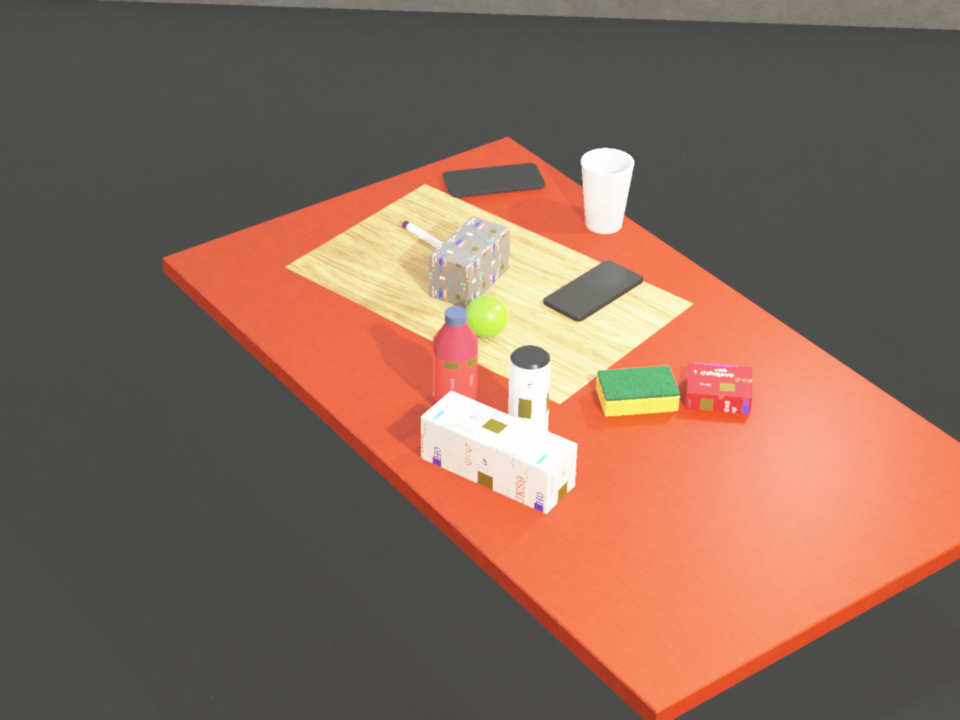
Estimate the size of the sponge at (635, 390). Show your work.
Actual size ≈ 10.9 cm
Opposite edges: (598, 393), (677, 387)
Size in pixels = sqrt((677 - 598)^2 + (393 - 387)^2) = 79 px
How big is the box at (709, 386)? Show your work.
Actual size ≈ 8.8 cm
Opposite edges: (686, 385), (751, 390)
Size in pixels = sqrt((751 - 686)^2 + (390 - 385)^2) = 65 px
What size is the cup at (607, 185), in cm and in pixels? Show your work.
Actual size ≈ 13.0 cm
Opposite edges: (607, 149), (607, 233)
Size in pixels = 233 - 149 = 84 px
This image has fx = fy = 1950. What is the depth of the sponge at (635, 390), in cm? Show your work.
Distance from the camera = focal length * actual size / size in pixels = 1950 * 10.9 / 79 = 269.1 cm
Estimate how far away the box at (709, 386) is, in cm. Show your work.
Distance from the camera = focal length * actual size / size in pixels = 1950 * 8.8 / 65 = 264.0 cm
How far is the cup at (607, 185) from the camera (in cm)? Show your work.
Distance from the camera = focal length * actual size / size in pixels = 1950 * 13.0 / 84 = 301.8 cm
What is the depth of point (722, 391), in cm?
266.2
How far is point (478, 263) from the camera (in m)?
2.843
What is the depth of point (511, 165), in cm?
318.4
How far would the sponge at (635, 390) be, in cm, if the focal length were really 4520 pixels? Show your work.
Distance from the camera = focal length * actual size / size in pixels = 4520 * 10.9 / 79 = 623.6 cm
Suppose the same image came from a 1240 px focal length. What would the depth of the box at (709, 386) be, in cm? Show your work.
Distance from the camera = focal length * actual size / size in pixels = 1240 * 8.8 / 65 = 167.9 cm
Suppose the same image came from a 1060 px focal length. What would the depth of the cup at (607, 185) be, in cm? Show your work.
Distance from the camera = focal length * actual size / size in pixels = 1060 * 13.0 / 84 = 164.0 cm
